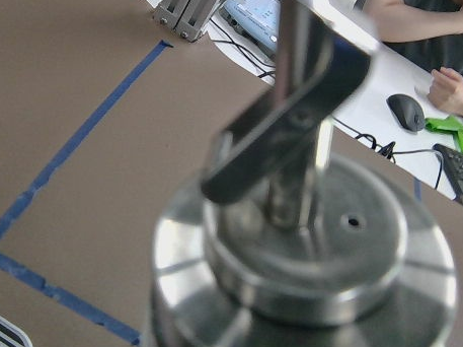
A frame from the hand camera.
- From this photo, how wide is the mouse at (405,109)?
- 9.0 cm
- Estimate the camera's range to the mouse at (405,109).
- 101.6 cm
